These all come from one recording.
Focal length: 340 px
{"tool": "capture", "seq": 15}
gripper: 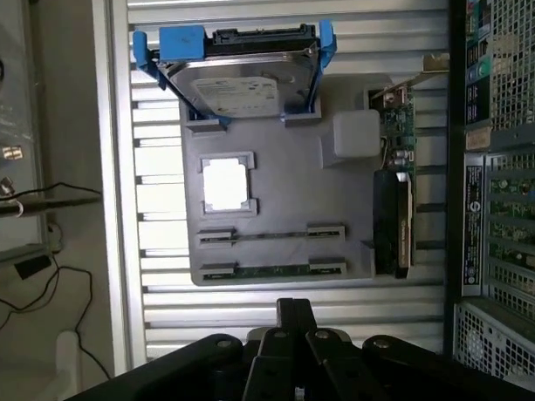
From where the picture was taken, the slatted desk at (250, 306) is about 14.6 inches away.
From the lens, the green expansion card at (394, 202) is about 11.1 inches away.
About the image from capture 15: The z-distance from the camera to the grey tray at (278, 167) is 13.9 inches.
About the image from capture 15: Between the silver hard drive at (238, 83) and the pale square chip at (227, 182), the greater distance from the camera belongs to the pale square chip.
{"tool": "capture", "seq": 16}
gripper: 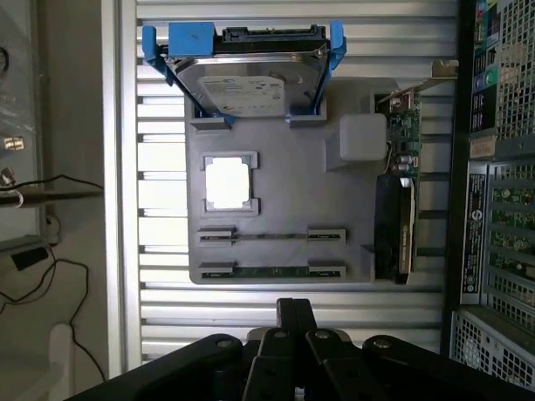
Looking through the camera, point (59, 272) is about 49.7 inches away.
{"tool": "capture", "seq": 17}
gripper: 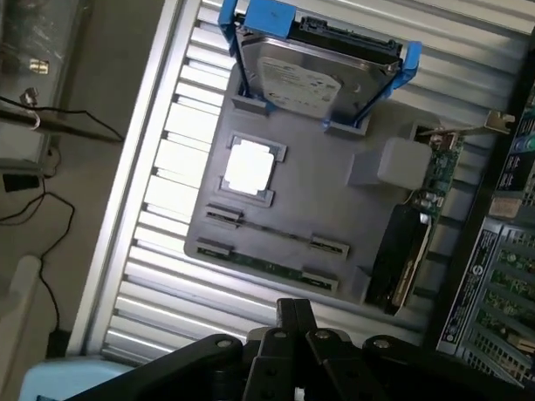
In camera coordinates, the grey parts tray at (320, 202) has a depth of 13.8 inches.
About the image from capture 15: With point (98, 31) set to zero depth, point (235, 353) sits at -10.3 inches.
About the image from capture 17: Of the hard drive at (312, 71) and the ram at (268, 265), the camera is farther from the ram.
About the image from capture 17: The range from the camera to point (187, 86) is 14.2 inches.
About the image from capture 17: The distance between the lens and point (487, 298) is 12.6 inches.
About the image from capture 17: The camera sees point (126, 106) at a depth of 46.9 inches.
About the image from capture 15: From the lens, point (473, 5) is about 12.4 inches away.
